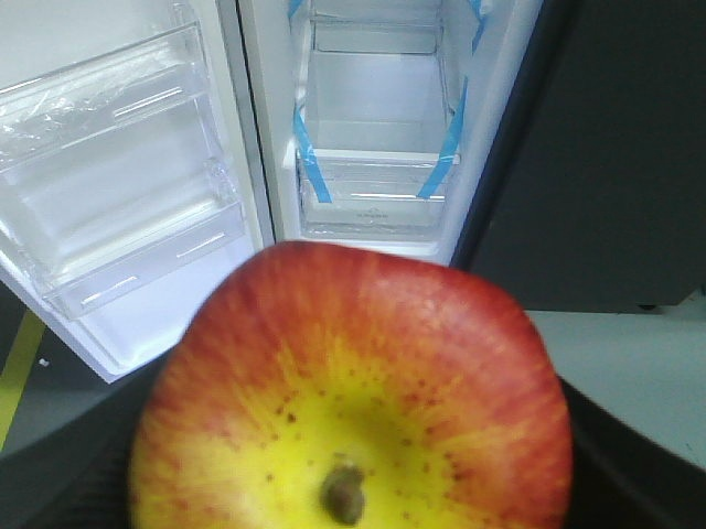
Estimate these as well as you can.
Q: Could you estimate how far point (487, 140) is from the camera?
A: 88.2 cm
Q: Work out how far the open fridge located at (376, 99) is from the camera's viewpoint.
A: 125.1 cm
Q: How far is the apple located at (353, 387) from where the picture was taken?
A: 8.3 cm
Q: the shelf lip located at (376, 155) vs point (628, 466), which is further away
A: the shelf lip located at (376, 155)
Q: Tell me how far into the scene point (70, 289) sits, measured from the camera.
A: 74.9 cm
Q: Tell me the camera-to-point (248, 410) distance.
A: 8.1 cm
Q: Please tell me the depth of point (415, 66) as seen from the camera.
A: 117.4 cm
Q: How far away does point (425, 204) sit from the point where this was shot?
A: 109.3 cm
